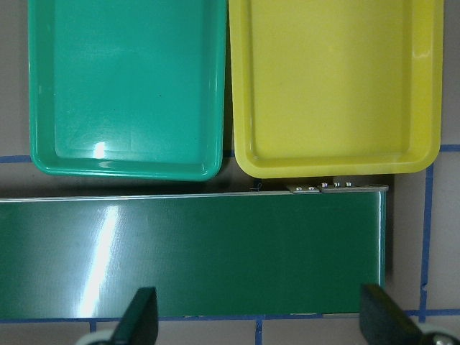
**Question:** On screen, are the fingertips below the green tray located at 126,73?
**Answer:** Yes.

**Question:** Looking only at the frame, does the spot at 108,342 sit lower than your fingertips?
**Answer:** Yes.

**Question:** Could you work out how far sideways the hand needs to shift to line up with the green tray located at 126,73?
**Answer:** 0.154 meters left, more or less.

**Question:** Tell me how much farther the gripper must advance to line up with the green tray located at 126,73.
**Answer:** About 0.304 meters, forward only.

